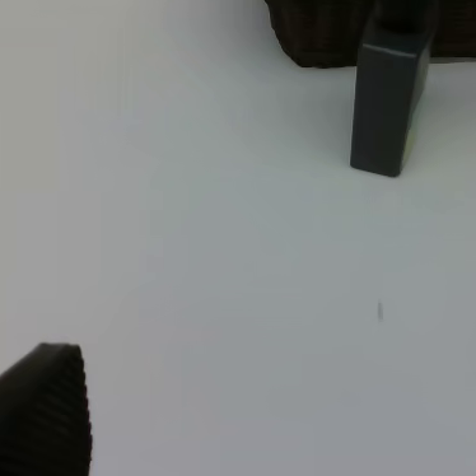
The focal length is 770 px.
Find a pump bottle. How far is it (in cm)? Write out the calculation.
Location: (387, 106)
Edge pixels: (358, 49), (427, 65)
Span in the image = √((427 - 358)² + (65 - 49)²) = 71 px
Physical span ≈ 4.0 cm
Distance = focal length × physical span / span in the image = 770 × 4.0 / 71 = 43.4 cm
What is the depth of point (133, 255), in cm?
44.5
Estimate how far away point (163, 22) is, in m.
0.579
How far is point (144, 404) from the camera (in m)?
0.388
